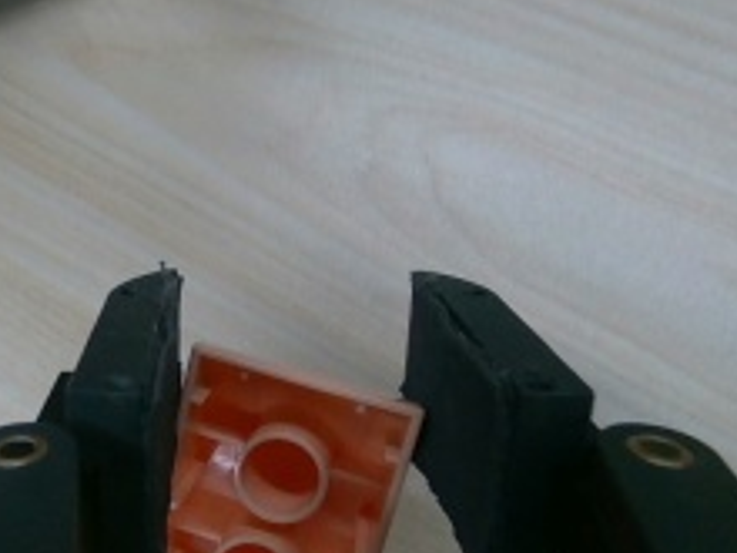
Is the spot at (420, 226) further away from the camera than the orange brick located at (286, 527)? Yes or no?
yes
